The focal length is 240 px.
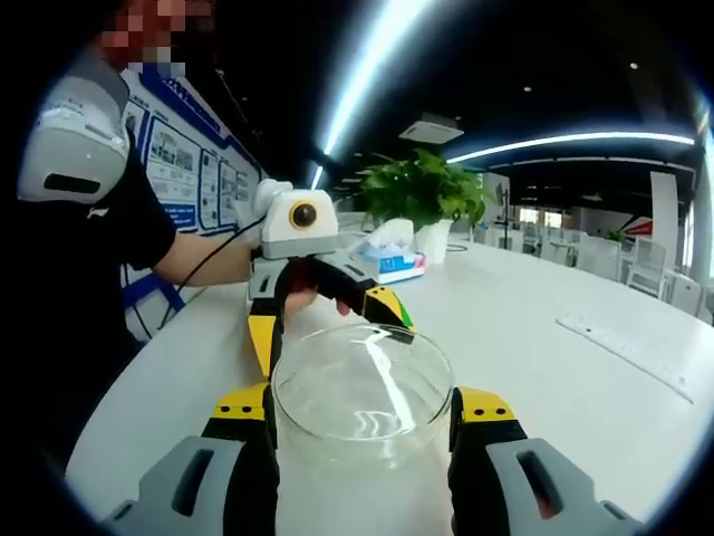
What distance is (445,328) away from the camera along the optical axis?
0.913 ft

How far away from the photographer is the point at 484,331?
0.27m

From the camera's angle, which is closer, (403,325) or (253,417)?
(253,417)

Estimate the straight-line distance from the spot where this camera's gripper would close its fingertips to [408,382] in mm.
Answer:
15

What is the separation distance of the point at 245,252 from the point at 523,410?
1.169ft

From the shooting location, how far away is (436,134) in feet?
12.05

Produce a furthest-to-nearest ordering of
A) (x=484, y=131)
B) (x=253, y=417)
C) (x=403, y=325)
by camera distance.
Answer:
1. (x=484, y=131)
2. (x=403, y=325)
3. (x=253, y=417)

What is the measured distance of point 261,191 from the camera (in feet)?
0.70

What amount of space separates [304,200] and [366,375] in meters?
0.16

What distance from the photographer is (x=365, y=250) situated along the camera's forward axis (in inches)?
18.45

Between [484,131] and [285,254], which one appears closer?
[285,254]

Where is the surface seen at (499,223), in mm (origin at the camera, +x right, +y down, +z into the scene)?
(2647, -1022, 4193)

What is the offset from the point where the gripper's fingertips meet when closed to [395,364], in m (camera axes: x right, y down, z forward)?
(0.005, 0.000, 0.010)

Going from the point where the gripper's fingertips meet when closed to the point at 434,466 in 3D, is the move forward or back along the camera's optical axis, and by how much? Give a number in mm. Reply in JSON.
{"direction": "back", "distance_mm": 28}

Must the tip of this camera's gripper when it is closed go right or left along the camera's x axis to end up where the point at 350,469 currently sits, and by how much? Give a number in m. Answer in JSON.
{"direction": "left", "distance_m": 0.021}

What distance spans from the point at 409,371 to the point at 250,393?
0.09m

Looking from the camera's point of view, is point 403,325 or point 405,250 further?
point 405,250

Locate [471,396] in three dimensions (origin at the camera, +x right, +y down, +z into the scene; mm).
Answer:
(45, 54, 87)

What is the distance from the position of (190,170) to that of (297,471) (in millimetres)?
2992

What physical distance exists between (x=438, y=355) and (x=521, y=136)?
15.627 ft

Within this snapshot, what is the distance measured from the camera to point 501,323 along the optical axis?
0.28 meters

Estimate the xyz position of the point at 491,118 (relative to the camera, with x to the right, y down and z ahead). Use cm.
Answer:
(200.5, -253.2, 285.3)

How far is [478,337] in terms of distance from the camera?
0.25m

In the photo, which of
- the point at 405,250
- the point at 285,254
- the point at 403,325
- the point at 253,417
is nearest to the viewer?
the point at 253,417

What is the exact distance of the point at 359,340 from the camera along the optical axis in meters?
0.15

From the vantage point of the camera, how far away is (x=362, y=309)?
0.677 feet

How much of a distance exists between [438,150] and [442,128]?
3.891ft
